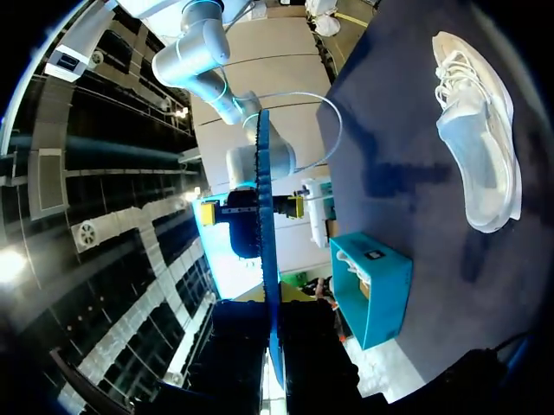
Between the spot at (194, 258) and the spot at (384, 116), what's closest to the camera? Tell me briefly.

It looks like the spot at (384, 116) is nearer.

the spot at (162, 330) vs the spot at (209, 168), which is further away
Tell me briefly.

The spot at (162, 330) is further.

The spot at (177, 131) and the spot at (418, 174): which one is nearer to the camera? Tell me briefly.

The spot at (418, 174) is nearer.

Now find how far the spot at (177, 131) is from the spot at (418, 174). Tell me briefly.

I get 8.08 meters.

